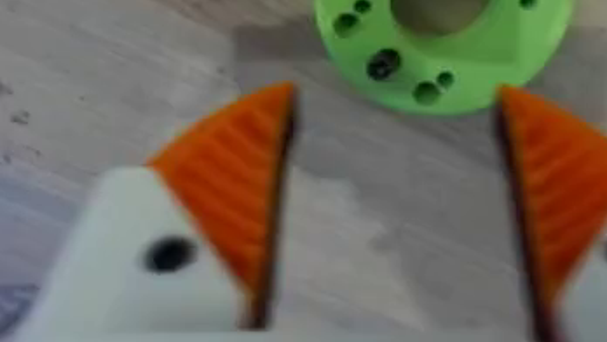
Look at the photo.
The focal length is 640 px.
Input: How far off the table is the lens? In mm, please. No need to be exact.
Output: 231 mm
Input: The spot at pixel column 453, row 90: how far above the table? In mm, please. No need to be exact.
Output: 19 mm
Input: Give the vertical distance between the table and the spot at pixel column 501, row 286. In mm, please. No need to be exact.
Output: 0 mm
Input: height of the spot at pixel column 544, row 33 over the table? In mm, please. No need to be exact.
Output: 19 mm
